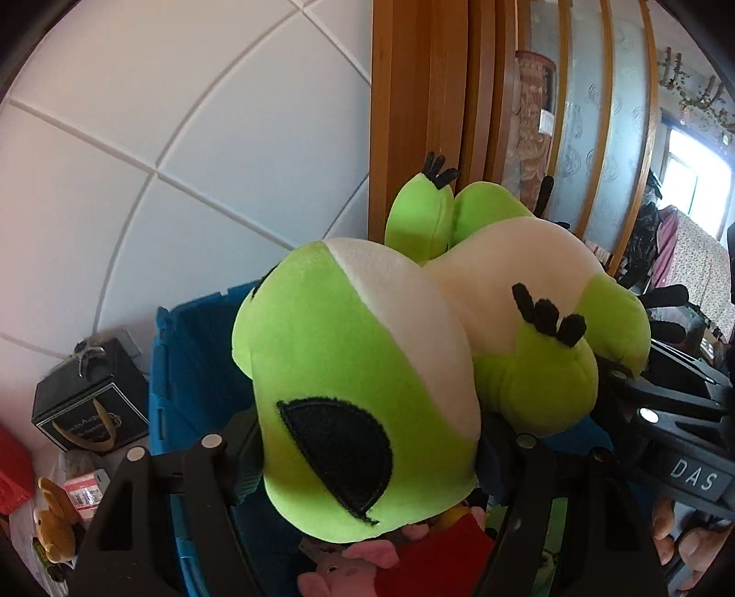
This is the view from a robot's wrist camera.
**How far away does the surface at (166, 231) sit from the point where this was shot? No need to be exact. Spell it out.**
forty centimetres

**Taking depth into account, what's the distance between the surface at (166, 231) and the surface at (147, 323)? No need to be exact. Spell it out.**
nineteen centimetres

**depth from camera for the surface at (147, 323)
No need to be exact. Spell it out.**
forty-four centimetres

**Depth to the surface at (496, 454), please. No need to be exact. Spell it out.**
seven centimetres

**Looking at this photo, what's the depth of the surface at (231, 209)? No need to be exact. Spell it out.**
forty-seven centimetres

